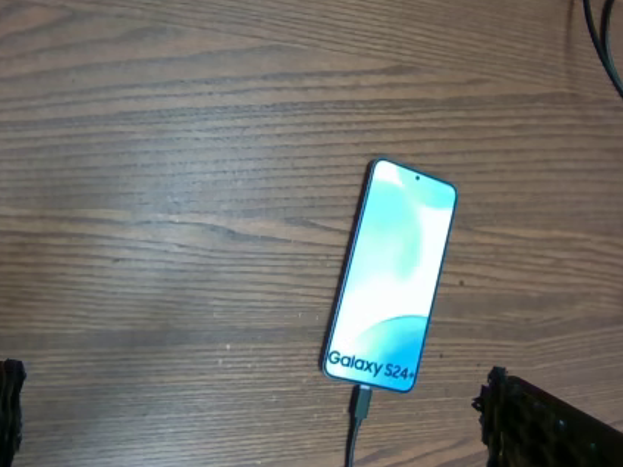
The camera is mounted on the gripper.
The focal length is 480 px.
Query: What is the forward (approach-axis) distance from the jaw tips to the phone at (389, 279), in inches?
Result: 8.6 inches along the approach axis.
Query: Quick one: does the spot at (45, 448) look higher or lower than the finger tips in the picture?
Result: In the picture, the spot at (45, 448) appears lower than the finger tips.
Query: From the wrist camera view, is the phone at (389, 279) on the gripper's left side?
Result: no
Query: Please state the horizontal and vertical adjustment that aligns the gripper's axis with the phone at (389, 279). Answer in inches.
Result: You'd move 3.6 inches right and 4.3 inches down.
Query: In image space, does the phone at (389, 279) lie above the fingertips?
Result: Yes.
